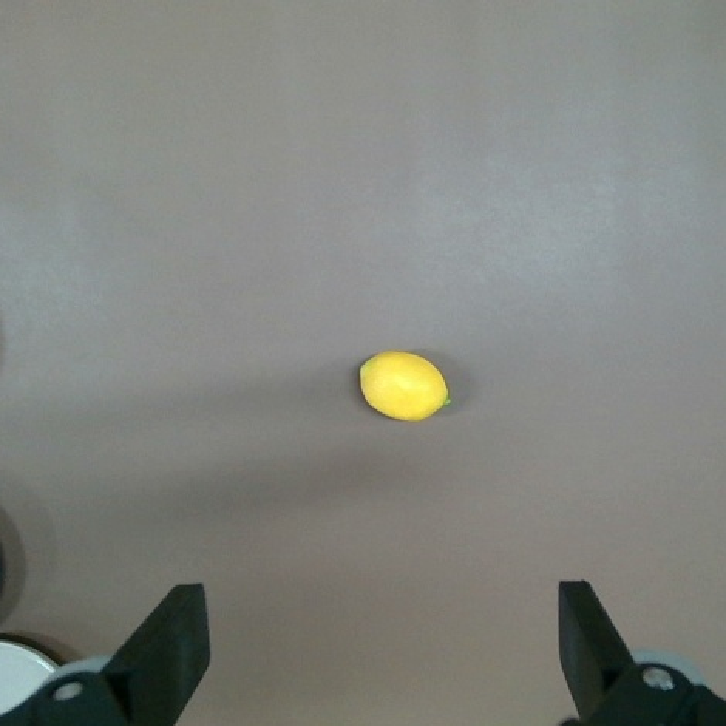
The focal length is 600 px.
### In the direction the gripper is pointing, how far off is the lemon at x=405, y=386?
394 mm.

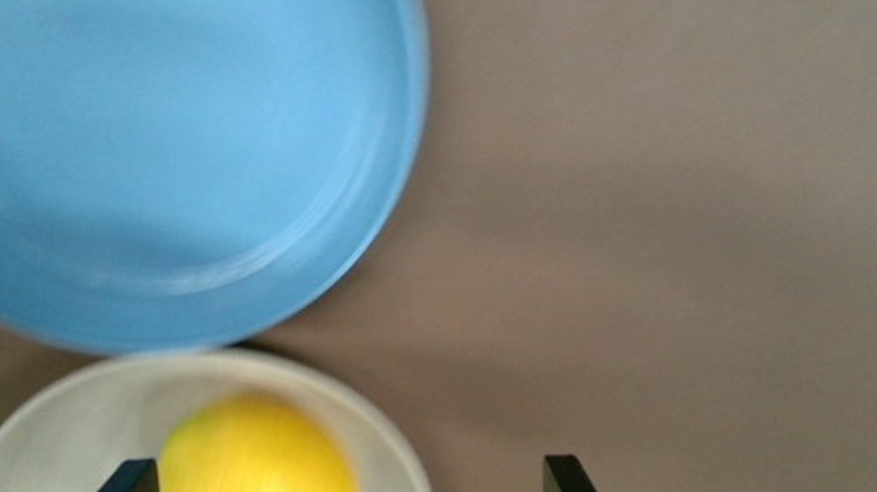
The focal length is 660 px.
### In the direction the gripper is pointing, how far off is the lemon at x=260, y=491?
69 mm.

